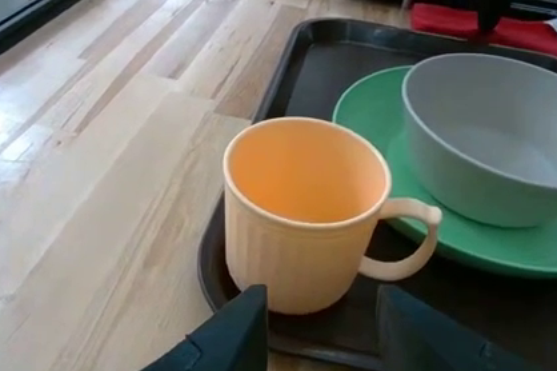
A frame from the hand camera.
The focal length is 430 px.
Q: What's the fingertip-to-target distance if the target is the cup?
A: It measures 174 mm.
